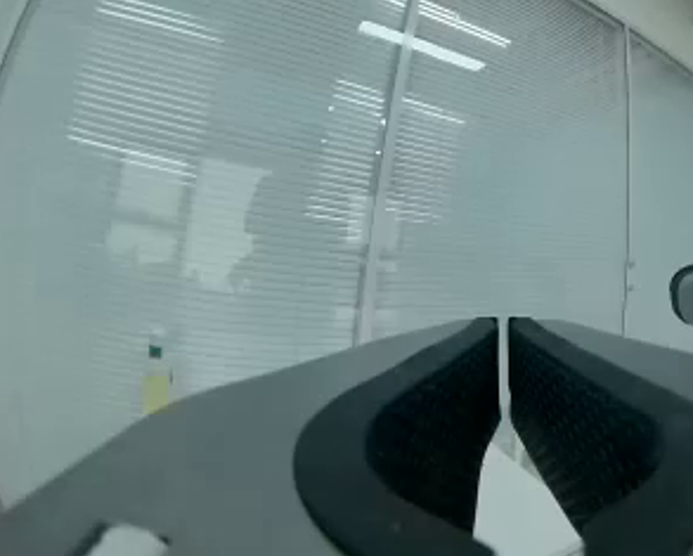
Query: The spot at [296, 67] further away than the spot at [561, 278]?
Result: No
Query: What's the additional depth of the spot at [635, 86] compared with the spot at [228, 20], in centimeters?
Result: 27.0
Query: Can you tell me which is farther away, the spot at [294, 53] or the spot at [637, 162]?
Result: spot at [637, 162]
